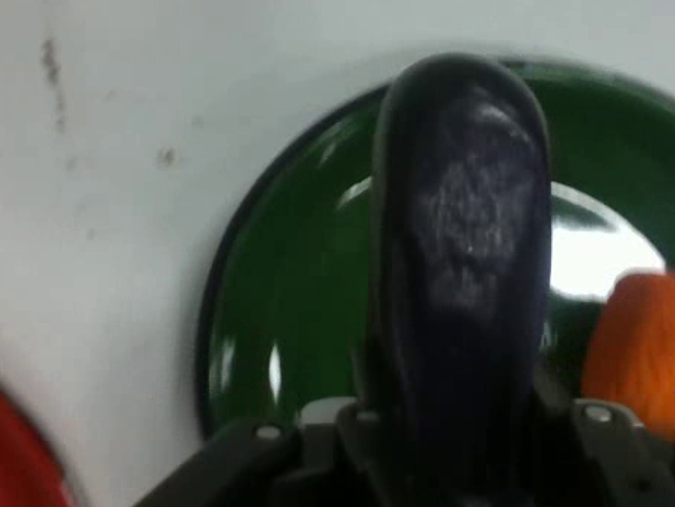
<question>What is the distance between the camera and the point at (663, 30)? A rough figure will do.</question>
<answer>14 in.</answer>
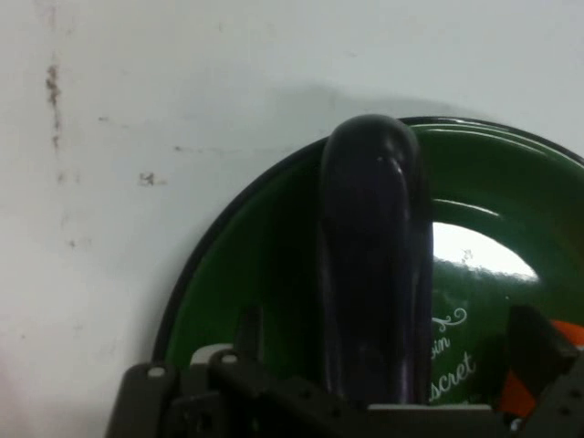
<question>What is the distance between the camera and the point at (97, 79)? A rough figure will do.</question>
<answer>10 in.</answer>
